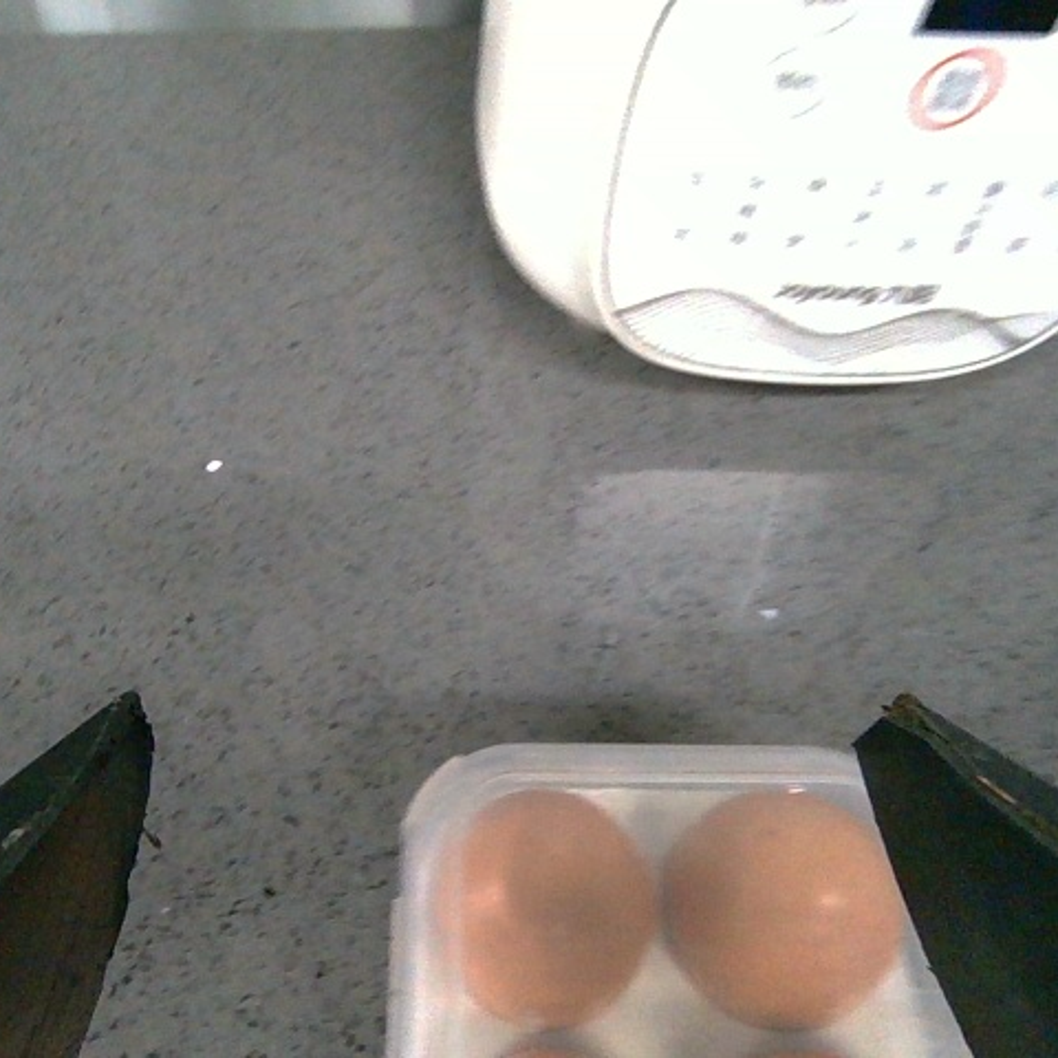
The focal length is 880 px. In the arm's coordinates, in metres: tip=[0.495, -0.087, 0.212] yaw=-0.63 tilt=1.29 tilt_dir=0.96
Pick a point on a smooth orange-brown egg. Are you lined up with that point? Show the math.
Smooth orange-brown egg: at (545, 893)
Going straight down, the gripper lands at: (484, 915)
Gap right in the image ≈ 0.010 m
Gap up in the image ≈ 0.003 m
Image right, in the arm's axes = (cos(yaw), sin(yaw)) = (cos(-0.63), sin(-0.63)) = (0.808, -0.589)
Image up, in the arm's axes = (-sin(yaw), cos(yaw)) = (0.589, 0.808)
Move = gap right × image right + gap up × image up = 0.010 × (0.808, -0.589) + 0.003 × (0.589, 0.808) = (0.010, -0.003) m
Goal = tip + move = (0.495, -0.087) + (0.010, -0.003) = (0.505, -0.090) m
Distance to move = √(0.010² + (-0.003)²) = 0.010 m
Lined up (within 0.02 m)? 0.010 < 0.02, so yes
